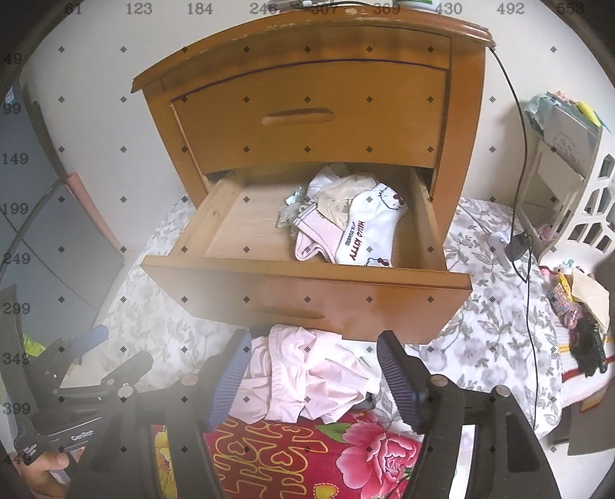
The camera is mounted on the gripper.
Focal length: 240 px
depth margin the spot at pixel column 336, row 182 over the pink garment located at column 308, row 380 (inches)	5
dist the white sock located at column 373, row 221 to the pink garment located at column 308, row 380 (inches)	10
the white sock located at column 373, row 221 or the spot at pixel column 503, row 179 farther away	spot at pixel column 503, row 179
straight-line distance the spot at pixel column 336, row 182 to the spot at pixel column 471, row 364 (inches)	17
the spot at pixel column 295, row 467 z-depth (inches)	7
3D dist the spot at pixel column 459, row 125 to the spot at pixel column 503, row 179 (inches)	22
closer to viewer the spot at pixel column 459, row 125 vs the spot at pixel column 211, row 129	spot at pixel column 459, row 125
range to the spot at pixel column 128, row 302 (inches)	22
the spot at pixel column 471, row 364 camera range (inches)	14
